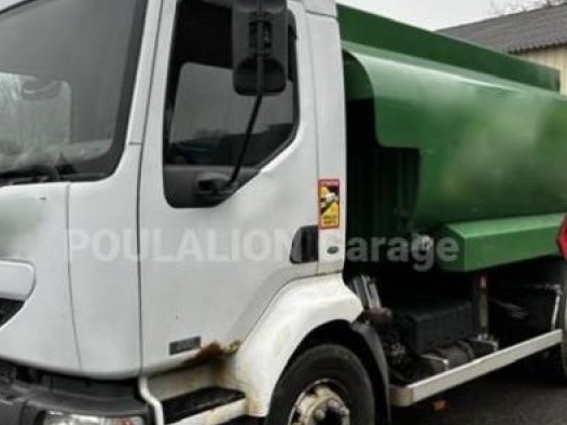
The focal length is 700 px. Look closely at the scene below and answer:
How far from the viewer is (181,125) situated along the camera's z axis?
2856mm

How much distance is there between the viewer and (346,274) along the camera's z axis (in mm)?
3990

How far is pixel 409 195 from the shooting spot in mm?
3979

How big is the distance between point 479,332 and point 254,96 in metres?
3.12

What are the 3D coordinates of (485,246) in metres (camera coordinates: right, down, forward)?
(1.29, 0.22, 4.51)

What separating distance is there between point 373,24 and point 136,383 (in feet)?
8.39

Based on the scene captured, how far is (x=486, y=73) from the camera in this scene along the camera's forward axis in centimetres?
524

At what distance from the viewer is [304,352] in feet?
11.0

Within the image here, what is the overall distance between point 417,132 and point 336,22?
2.44 feet

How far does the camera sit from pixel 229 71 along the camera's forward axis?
3.07 m

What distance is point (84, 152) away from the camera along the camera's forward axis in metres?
2.68

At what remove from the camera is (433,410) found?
5.14 meters

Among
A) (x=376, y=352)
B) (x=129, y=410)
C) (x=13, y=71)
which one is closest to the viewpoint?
(x=129, y=410)

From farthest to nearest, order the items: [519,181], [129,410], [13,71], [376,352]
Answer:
[519,181] > [376,352] > [13,71] > [129,410]

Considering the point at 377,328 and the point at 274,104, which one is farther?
the point at 377,328

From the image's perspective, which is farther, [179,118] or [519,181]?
[519,181]

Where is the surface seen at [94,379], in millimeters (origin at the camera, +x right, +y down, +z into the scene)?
(-741, 652, 2697)

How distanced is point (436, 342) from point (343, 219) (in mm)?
1470

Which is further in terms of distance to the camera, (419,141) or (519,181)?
(519,181)

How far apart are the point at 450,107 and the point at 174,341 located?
2.26 metres

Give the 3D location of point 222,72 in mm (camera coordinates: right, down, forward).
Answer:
(-263, -599, 3045)

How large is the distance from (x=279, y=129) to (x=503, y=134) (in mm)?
2029

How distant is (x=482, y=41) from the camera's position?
18380mm
